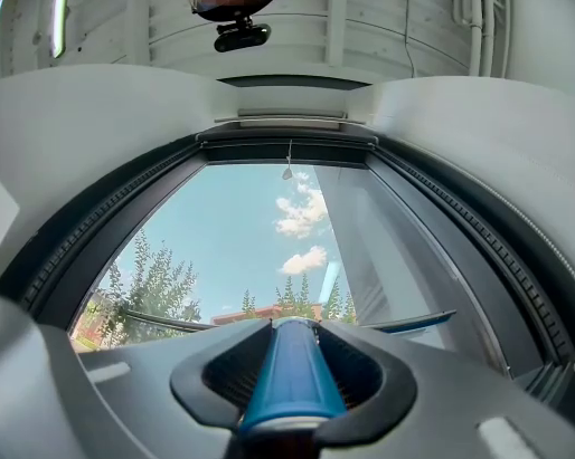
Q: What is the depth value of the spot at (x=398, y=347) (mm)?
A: 51mm
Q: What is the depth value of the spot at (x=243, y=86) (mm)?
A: 1092mm
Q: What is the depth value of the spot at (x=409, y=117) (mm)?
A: 420mm
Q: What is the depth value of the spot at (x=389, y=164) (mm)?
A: 453mm
